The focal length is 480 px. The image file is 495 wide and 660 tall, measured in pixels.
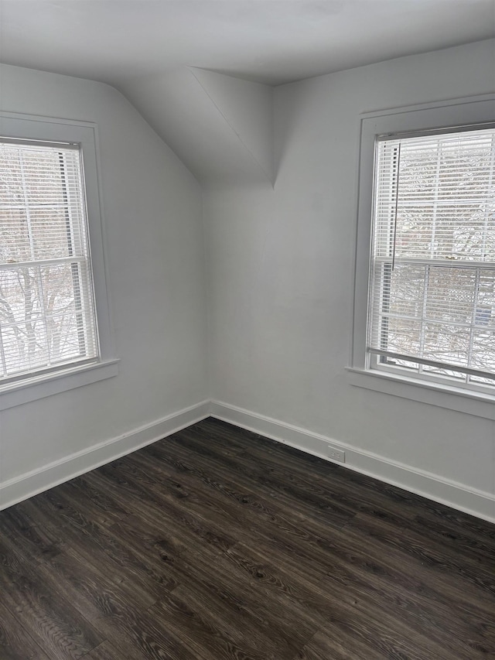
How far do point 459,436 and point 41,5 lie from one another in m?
2.80

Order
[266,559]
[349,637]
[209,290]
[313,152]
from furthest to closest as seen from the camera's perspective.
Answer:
1. [209,290]
2. [313,152]
3. [266,559]
4. [349,637]

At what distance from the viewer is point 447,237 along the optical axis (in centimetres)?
259

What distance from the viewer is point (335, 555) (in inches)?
95.0

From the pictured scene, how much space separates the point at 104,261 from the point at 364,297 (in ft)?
5.50

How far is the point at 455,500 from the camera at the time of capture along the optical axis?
2.76 meters

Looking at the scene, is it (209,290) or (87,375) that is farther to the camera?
(209,290)

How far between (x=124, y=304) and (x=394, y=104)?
2065 mm

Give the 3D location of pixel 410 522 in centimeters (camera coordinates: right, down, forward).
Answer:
(89, 105, 264)

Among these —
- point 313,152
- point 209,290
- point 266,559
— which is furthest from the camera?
point 209,290

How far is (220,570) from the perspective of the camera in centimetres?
233

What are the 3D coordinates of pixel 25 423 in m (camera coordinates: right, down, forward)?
(-1.33, 0.56, 2.89)

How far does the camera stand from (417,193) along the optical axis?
2.64 m

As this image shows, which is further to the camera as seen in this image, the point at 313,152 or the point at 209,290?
the point at 209,290

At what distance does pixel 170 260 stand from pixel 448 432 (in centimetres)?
219

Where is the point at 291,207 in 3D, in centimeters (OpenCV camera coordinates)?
(29, -80, 319)

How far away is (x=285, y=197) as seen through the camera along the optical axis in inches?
126

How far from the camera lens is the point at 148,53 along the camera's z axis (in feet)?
7.83

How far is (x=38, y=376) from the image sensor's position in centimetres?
295

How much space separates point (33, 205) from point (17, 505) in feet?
5.75

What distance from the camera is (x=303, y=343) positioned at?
334 cm

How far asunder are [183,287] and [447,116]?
6.88ft

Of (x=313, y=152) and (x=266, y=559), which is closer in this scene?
(x=266, y=559)
